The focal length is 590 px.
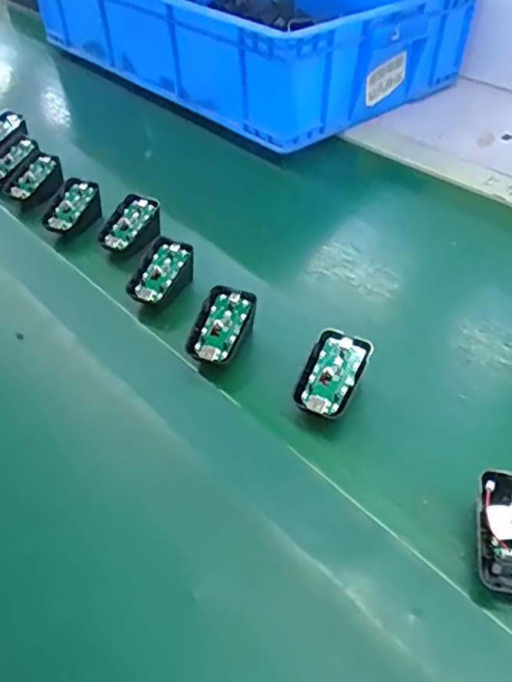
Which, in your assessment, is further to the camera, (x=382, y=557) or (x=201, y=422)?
(x=201, y=422)

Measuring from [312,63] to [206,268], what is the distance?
291 mm

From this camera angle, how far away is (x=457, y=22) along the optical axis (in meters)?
0.840

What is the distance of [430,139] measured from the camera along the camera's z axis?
78.3 cm

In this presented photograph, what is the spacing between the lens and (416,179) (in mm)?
768

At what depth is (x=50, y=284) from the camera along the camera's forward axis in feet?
1.915

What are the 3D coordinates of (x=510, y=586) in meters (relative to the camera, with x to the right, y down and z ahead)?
(0.152, 0.147, 0.359)

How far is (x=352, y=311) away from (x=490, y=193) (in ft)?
0.849

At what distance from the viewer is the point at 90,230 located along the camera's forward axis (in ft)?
2.089

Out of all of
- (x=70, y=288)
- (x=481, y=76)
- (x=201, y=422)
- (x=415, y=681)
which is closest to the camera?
(x=415, y=681)

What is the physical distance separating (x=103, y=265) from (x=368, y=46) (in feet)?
1.415

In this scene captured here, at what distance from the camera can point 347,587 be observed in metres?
0.358

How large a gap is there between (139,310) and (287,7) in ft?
2.646

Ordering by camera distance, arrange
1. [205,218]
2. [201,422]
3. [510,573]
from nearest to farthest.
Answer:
[510,573], [201,422], [205,218]

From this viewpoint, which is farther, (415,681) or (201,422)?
(201,422)

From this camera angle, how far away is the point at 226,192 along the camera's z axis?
2.662 ft

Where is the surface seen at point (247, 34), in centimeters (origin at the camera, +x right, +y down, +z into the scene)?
(-1.1, -36.4, 68.8)

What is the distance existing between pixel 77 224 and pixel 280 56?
0.301 meters

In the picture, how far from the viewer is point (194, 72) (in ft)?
2.671

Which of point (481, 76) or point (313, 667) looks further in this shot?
point (481, 76)

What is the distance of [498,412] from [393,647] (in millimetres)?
461

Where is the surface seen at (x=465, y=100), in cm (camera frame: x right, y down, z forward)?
(31.2, -35.8, 86.8)

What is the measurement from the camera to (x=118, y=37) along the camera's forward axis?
2.934 feet
